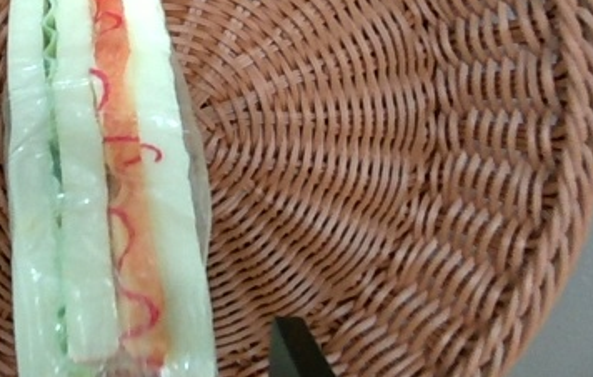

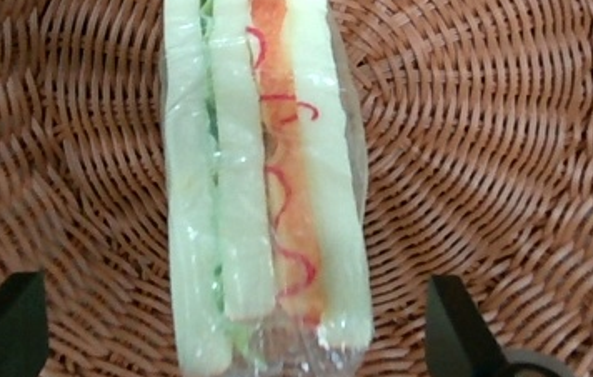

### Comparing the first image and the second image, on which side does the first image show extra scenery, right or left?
Right.

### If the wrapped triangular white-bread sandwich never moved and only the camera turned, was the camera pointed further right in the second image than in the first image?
No.

